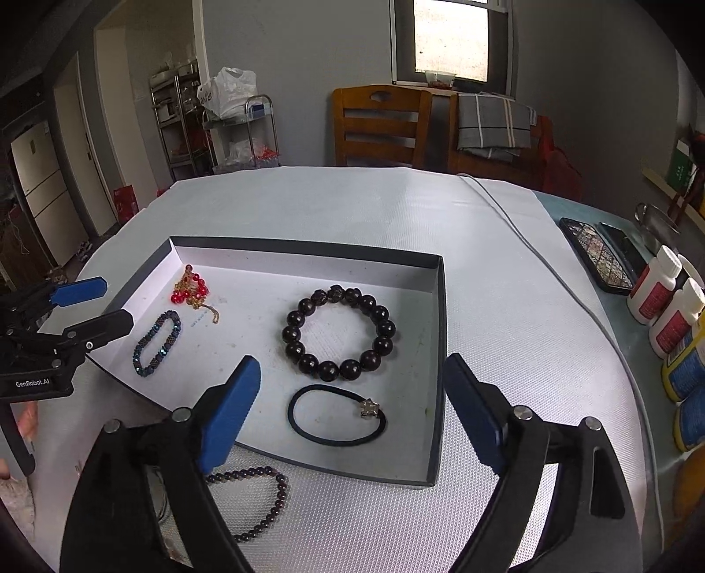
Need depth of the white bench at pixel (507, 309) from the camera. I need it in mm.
That's 219 millimetres.

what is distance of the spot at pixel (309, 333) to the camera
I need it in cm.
Maybe 20.9 centimetres.

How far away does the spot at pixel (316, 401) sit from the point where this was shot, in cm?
Estimated at 16.8 centimetres.

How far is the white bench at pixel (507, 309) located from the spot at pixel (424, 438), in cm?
~14.3 centimetres

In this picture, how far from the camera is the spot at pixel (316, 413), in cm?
Maybe 16.2 centimetres.

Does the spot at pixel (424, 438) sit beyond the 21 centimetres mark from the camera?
no

